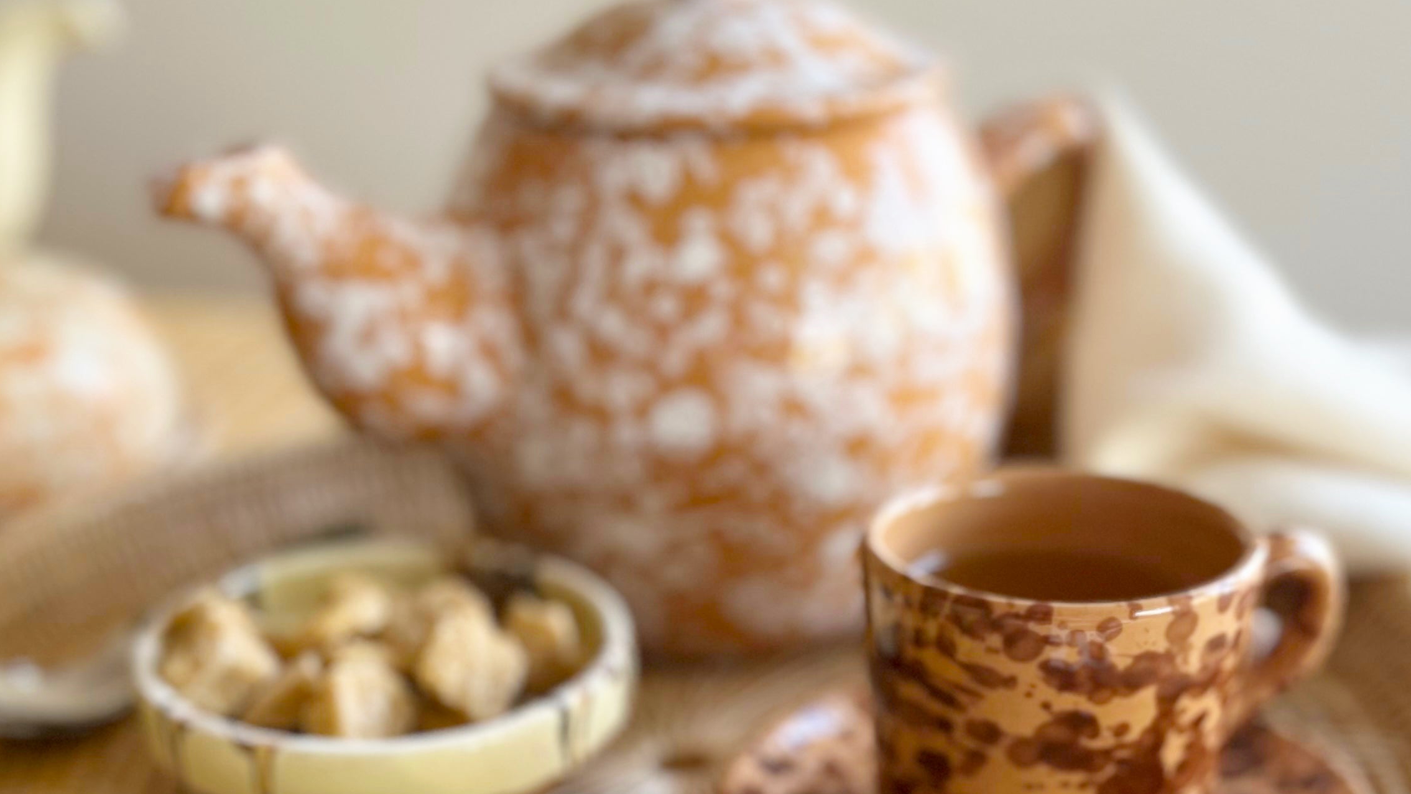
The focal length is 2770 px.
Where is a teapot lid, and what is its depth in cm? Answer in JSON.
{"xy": [717, 53], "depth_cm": 65.1}
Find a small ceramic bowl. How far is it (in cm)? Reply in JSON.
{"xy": [408, 760], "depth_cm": 58.8}
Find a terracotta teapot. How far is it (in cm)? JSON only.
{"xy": [672, 298], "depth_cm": 64.6}
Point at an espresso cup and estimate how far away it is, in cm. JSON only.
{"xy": [1071, 670], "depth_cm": 54.5}
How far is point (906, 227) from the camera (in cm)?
66.0
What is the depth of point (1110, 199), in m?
0.776
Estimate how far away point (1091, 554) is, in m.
0.599
